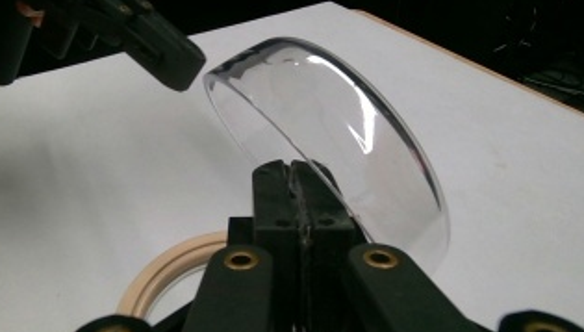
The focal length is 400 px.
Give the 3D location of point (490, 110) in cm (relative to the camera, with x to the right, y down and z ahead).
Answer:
(18.7, -5.3, 40.1)

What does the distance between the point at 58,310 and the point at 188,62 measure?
0.542 ft

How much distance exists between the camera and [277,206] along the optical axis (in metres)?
0.087

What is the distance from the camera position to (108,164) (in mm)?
322

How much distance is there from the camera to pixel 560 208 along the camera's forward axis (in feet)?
1.002

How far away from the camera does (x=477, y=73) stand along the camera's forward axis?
0.455m

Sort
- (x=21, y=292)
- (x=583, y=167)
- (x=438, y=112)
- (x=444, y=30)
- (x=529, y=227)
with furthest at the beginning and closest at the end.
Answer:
(x=444, y=30)
(x=438, y=112)
(x=583, y=167)
(x=529, y=227)
(x=21, y=292)

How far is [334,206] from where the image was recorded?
0.086 meters

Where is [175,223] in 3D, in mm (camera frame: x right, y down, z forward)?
(-84, 41, 280)

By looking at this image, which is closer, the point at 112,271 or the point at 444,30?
the point at 112,271

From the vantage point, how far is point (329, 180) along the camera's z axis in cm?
9.9

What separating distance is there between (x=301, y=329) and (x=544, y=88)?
193.7cm

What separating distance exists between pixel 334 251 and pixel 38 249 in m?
0.258

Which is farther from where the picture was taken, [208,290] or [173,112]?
[173,112]

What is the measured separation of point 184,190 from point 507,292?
224 millimetres

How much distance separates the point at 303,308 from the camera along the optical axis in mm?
79

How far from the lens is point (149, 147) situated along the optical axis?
13.43 inches
